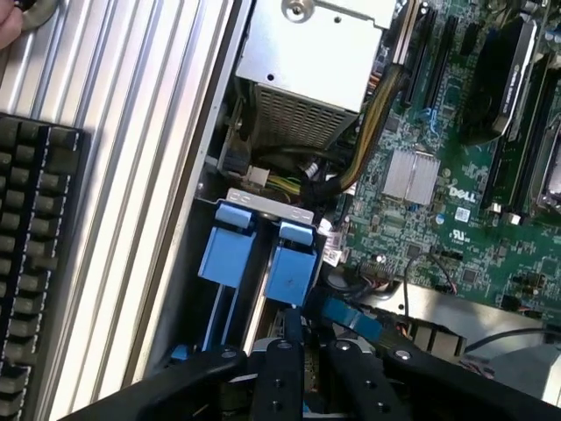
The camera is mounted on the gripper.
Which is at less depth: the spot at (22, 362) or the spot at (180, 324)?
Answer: Closer: the spot at (180, 324)
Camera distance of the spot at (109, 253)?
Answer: Close to 13.0 inches.
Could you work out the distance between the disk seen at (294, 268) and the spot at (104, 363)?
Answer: That's roughly 10.4 inches.
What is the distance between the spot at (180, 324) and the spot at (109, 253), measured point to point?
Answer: Around 5.6 inches, point to point.
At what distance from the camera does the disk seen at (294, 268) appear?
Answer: About 6.9 inches from the camera.
